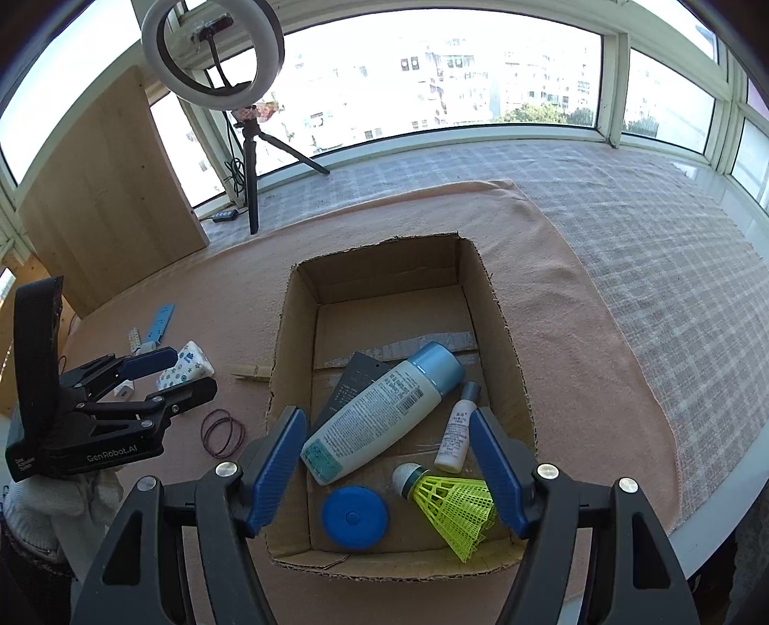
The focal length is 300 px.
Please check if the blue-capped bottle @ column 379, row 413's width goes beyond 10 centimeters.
no
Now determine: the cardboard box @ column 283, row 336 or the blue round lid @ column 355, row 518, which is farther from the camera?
the cardboard box
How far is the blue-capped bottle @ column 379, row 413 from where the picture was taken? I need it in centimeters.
21.1 centimeters
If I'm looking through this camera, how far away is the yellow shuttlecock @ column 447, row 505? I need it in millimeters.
154 millimeters
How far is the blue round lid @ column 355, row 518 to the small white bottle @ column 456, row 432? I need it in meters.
0.096 meters
